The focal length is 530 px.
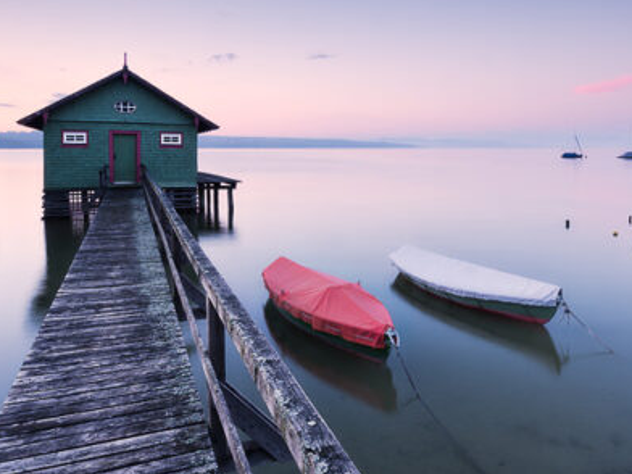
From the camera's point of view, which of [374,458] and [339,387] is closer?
[374,458]

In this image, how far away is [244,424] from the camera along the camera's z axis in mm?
5954

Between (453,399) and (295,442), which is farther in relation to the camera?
(453,399)

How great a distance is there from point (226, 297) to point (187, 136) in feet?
83.6

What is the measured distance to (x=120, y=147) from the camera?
28.1m

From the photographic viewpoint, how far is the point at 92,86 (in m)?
26.6

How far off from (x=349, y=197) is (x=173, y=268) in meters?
45.3

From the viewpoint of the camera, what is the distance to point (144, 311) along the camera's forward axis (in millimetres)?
8124

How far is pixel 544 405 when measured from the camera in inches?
422

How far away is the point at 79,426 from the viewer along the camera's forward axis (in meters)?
4.95

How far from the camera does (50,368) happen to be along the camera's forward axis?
6205mm

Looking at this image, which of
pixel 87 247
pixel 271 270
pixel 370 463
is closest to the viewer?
pixel 370 463

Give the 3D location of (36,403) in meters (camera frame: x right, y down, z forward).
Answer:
(-2.61, 1.56, 5.39)

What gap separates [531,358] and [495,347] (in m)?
0.96

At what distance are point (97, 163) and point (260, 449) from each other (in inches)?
971

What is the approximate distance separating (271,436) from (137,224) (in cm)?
1172

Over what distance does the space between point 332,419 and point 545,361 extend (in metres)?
5.86

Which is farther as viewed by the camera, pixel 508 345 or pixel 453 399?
pixel 508 345

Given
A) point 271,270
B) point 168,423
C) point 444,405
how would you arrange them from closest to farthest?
1. point 168,423
2. point 444,405
3. point 271,270

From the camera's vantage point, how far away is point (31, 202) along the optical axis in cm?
4391

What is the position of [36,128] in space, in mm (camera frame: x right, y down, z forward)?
(-14563, -5793, 29223)

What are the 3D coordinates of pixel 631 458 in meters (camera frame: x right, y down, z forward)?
(5.36, 3.76, 8.67)

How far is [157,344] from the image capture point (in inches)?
269
